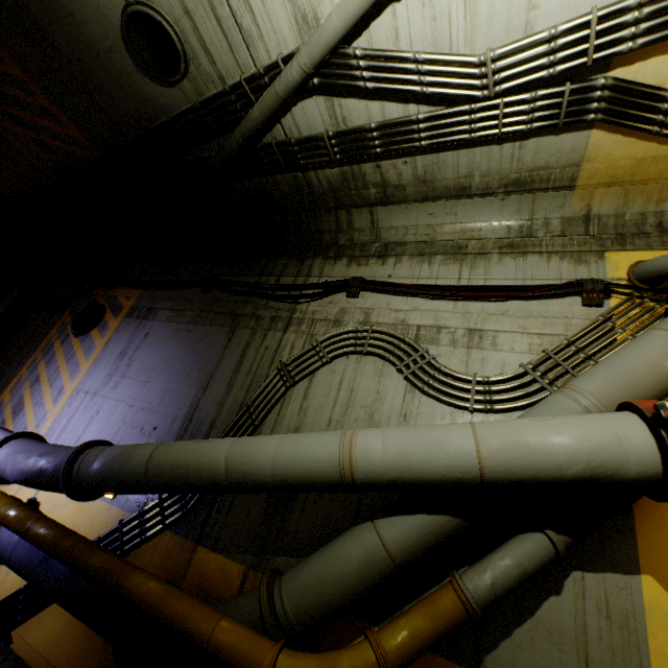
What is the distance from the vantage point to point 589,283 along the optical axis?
12.9ft

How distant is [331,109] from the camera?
434cm

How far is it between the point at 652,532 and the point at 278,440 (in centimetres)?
321

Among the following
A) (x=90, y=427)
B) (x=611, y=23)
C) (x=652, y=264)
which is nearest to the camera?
(x=611, y=23)

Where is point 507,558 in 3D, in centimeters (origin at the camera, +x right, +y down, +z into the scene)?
(127, 165, 245)

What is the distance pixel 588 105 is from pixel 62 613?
27.0 ft

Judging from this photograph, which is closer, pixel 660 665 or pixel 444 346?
pixel 660 665

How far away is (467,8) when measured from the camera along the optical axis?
3.19 metres

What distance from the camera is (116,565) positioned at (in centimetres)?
298

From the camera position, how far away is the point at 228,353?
212 inches

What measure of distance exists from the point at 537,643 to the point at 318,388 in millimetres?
3101

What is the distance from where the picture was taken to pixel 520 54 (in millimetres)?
3264

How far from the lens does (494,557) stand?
2488 millimetres

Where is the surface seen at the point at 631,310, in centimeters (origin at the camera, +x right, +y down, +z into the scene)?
(326, -26, 365)

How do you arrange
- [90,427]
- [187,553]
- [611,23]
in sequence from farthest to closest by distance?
[90,427]
[187,553]
[611,23]

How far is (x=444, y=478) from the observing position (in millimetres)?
2439

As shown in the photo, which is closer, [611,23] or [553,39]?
[611,23]

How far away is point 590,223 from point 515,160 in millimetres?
1341

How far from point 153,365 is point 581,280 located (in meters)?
6.46

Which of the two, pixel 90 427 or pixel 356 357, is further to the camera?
pixel 90 427

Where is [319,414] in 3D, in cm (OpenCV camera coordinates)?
(-18, 104, 429)

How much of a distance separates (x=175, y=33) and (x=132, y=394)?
16.8 feet

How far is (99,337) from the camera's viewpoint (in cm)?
676
